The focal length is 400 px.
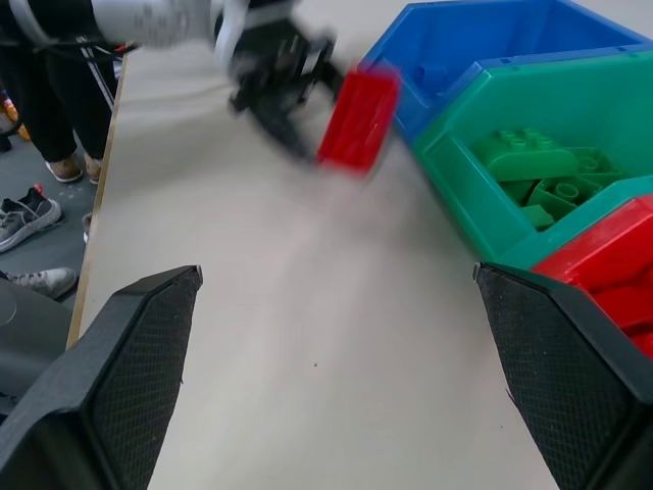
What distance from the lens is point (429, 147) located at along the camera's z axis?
0.25 m

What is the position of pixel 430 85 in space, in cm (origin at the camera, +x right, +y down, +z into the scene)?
(9.1, -13.2, 33.6)

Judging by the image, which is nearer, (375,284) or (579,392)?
(579,392)

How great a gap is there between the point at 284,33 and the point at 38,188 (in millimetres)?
1367

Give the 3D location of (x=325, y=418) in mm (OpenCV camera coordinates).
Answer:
(2, 79, 181)

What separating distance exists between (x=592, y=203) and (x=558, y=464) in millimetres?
138

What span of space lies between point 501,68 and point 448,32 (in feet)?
0.36

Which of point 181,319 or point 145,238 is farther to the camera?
point 145,238

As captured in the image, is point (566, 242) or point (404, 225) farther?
point (404, 225)

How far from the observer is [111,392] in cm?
5.9

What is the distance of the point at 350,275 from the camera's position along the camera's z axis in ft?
0.77

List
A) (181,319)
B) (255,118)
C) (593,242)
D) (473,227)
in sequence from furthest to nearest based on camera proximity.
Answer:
1. (255,118)
2. (473,227)
3. (593,242)
4. (181,319)

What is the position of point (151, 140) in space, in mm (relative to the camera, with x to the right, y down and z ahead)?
(-135, -82, 320)

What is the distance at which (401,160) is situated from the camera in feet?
0.98

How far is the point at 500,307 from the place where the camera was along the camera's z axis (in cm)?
9.0

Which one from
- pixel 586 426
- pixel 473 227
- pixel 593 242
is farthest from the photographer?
pixel 473 227

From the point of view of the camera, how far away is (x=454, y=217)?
260 millimetres

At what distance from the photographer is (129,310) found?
0.07 metres

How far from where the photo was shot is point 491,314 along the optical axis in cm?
9.6

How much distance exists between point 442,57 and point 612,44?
0.12 metres

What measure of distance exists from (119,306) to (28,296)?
41.4 centimetres

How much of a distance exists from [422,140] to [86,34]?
0.864ft

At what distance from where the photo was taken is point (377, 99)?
0.24 meters
